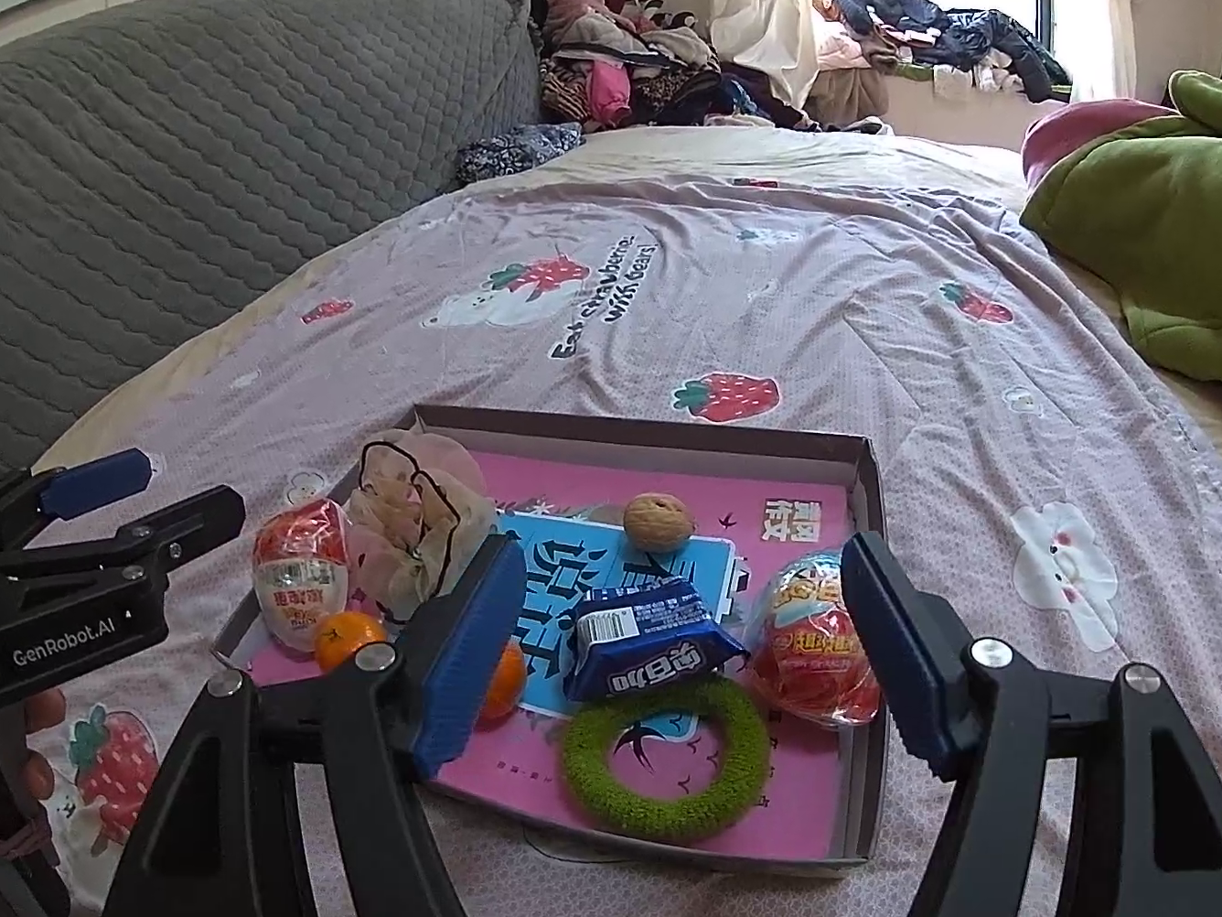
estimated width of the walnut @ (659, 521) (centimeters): 3
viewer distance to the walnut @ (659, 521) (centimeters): 26
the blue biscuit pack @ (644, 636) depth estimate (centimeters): 19
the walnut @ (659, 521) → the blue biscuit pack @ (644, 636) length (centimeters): 8
